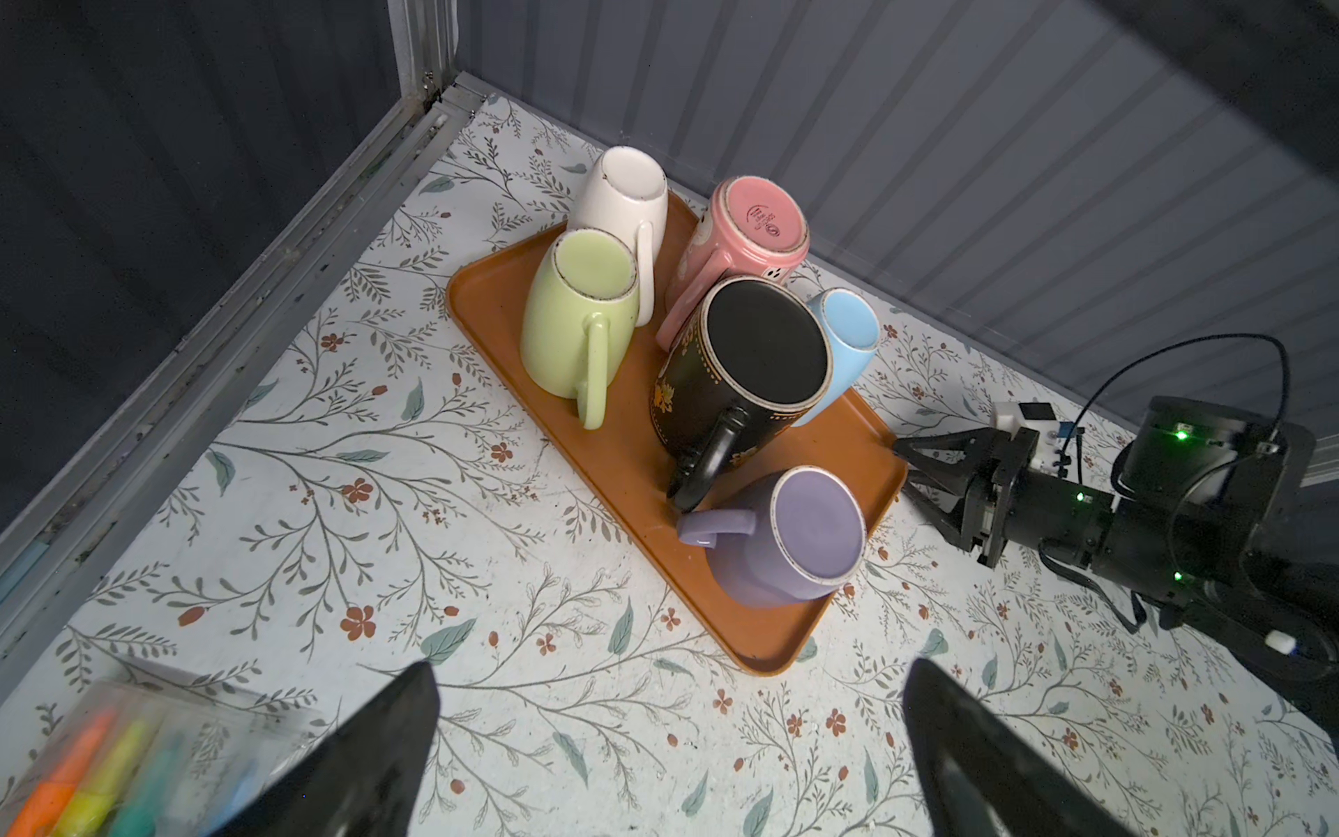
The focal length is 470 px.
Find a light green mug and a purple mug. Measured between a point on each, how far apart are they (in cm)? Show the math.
Light green mug: pixel (579, 323), depth ≈ 30.4 cm
Purple mug: pixel (797, 536), depth ≈ 30.9 cm
Offset across the image ≈ 19.2 cm
Depth offset = 30.9 − 30.4 = 0.5 cm
Straight-line distance = √(offset across the image² + depth offset²) = √(19.2² + 0.5²) = 19.2 cm
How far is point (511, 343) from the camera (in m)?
0.380
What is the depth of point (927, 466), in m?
0.404
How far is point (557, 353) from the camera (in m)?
0.330
